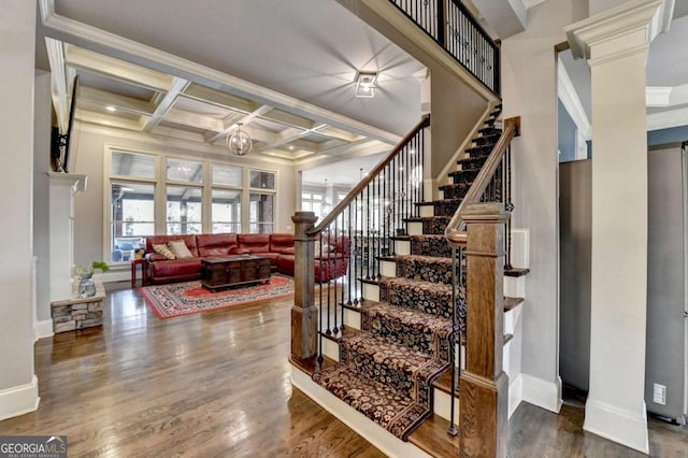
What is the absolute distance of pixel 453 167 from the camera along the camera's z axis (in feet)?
13.2

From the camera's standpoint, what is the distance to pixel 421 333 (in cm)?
203

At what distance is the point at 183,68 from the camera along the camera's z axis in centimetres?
347

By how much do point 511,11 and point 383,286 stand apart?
2.28 meters

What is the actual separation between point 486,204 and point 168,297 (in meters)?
5.19

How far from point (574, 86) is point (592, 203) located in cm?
294

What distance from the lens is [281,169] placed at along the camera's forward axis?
9312mm

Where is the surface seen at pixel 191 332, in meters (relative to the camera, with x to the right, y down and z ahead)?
(-1.73, 1.18, 3.44)

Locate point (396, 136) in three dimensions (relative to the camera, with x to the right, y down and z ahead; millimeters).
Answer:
(1091, -1946, 6320)

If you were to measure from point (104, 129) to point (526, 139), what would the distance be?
7683 mm

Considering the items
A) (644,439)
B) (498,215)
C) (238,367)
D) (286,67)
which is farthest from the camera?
(286,67)

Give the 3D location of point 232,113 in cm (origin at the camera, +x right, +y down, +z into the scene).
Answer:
(-224, -233, 609)

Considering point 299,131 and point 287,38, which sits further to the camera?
point 299,131

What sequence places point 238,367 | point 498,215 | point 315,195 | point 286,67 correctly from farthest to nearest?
point 315,195 > point 286,67 > point 238,367 > point 498,215

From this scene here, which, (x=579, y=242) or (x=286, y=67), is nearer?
(x=579, y=242)

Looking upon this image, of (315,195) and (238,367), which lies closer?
(238,367)

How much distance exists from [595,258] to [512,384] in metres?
1.01

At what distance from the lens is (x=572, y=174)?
2.26 meters

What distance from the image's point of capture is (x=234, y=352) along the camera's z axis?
9.70 feet

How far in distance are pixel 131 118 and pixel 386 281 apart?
683cm

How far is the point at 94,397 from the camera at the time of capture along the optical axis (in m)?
2.17

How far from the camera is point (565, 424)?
1.94 metres

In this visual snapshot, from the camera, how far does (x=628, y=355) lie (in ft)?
5.87
